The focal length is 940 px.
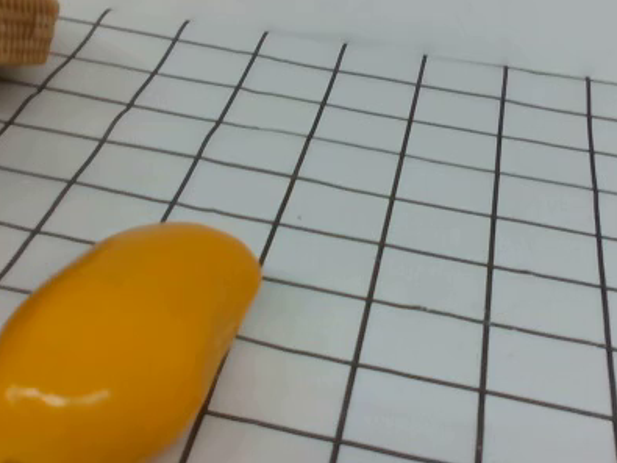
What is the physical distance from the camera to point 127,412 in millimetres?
253

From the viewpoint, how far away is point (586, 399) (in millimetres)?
340

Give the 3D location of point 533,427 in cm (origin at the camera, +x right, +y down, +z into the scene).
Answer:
(7.7, 6.8, 32.4)

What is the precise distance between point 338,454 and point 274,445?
0.81 inches

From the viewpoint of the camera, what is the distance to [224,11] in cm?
56.7

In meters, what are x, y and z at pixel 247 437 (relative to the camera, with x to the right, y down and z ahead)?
(-0.019, 0.065, 0.296)

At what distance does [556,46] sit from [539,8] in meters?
0.03

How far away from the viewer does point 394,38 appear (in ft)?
1.85

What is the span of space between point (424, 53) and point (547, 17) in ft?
0.23

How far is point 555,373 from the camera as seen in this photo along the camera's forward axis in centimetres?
35.0

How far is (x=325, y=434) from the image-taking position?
0.30 metres

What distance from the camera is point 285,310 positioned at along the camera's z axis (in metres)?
0.35

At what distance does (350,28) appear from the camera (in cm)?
56.5

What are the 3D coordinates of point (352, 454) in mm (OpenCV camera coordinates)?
(14, 71, 298)

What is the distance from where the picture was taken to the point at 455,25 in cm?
55.7
